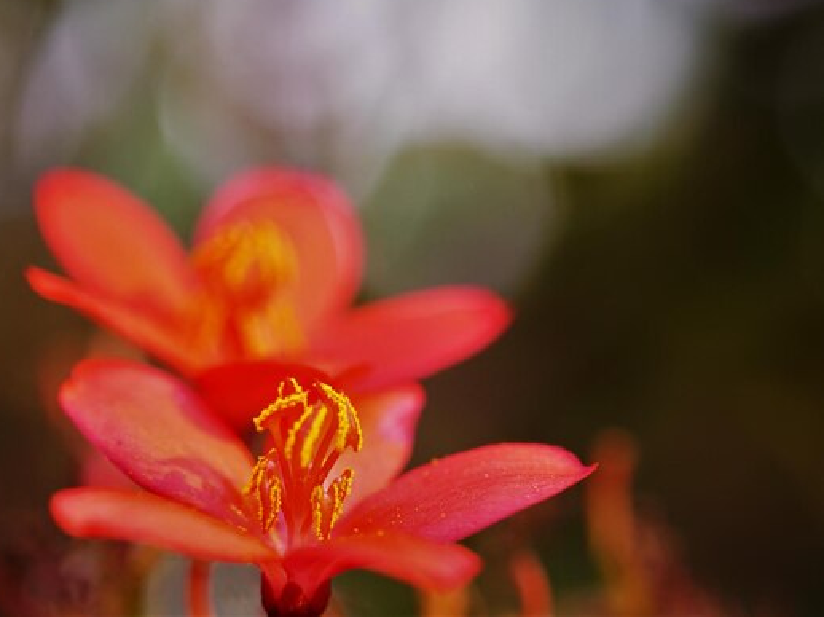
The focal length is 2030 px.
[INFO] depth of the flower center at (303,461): 4 inches
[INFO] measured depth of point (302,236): 6 inches
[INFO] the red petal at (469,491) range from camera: 4 inches
